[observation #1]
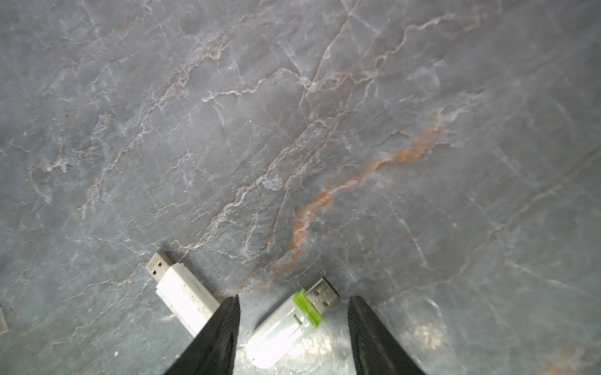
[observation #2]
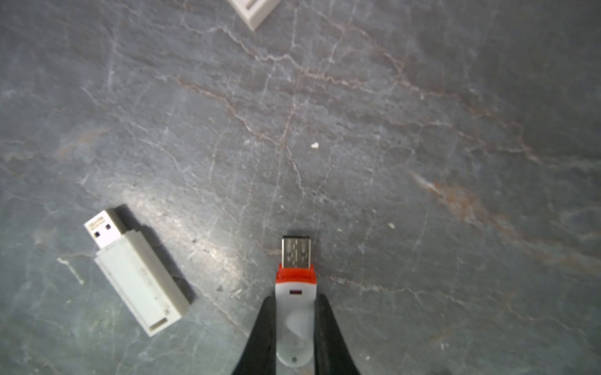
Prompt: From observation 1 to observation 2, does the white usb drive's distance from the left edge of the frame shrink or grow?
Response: shrink

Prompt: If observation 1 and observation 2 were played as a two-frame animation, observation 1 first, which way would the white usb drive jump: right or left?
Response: left

